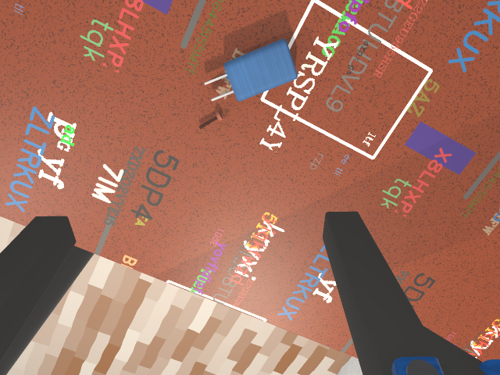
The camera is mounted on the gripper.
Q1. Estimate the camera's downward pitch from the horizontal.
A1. 68°

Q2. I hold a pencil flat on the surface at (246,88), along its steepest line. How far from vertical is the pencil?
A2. 89°

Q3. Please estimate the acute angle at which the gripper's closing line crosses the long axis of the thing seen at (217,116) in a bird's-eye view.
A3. 29°

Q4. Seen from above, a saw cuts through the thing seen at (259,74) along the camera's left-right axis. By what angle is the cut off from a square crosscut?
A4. 72°

